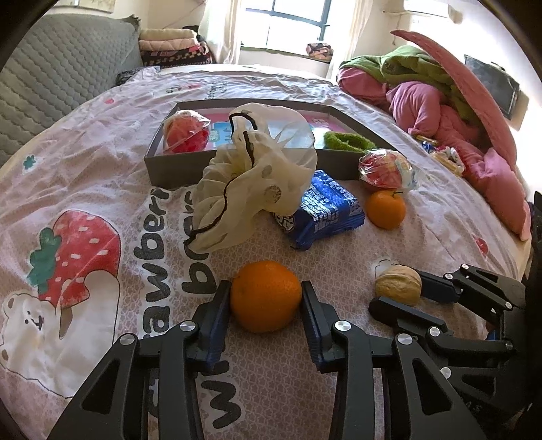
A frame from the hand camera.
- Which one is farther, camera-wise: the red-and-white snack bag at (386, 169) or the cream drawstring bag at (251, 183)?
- the red-and-white snack bag
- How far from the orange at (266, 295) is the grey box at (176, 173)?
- 132 millimeters
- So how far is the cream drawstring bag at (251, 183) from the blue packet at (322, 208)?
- 59 millimeters
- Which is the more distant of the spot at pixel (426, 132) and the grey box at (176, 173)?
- the spot at pixel (426, 132)
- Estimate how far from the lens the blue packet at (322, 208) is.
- 134 millimeters
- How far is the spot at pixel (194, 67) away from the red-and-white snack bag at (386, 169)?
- 1517 millimeters
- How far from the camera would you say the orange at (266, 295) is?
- 97 millimeters
